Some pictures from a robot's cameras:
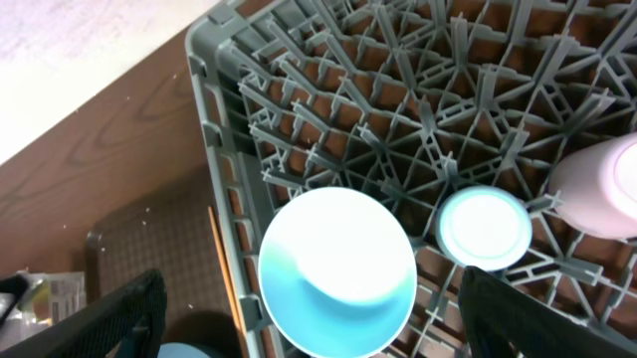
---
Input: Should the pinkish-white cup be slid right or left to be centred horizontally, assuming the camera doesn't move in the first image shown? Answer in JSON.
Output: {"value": "left"}
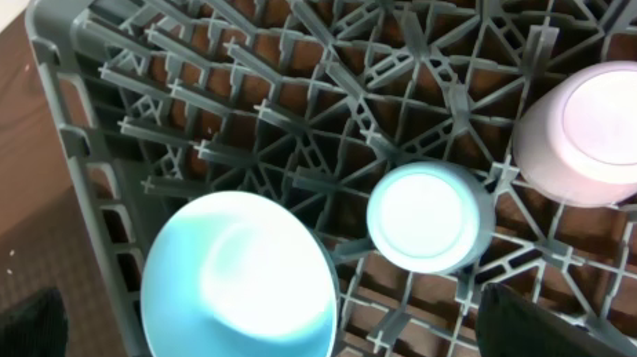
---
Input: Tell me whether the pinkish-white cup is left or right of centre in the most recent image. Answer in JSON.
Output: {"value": "right"}
